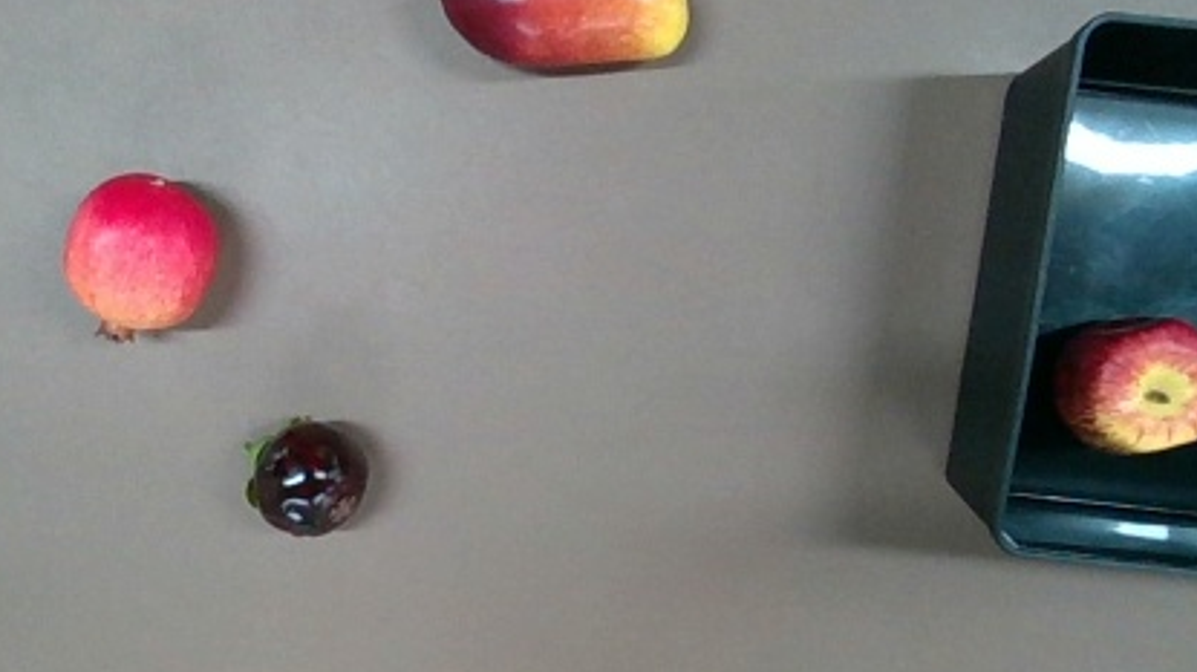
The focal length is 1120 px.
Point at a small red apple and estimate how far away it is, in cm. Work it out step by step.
Location: (1140, 382)
Endpoints: (1139, 318), (1139, 451)
Apparent size = 451 - 318 = 133 px
Actual size ≈ 6.5 cm
Depth = focal length * actual size / apparent size = 1120 * 6.5 / 133 = 54.7 cm
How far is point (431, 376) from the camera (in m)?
0.62
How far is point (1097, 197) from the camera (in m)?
0.58
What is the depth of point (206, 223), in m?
0.57
